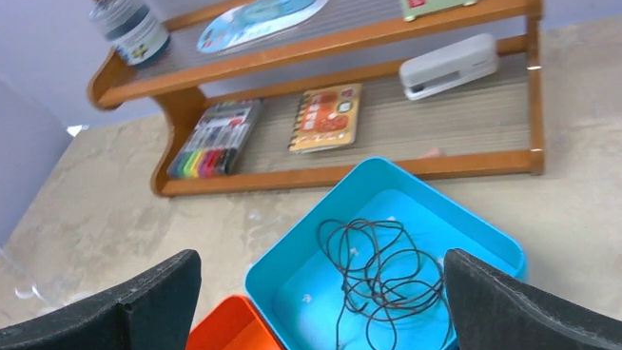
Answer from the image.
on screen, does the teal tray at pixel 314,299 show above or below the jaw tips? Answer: In the image, the teal tray at pixel 314,299 is below the jaw tips.
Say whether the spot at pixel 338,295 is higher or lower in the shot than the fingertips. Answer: The spot at pixel 338,295 is lower in the shot.
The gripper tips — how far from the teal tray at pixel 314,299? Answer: It measures 0.273 meters.
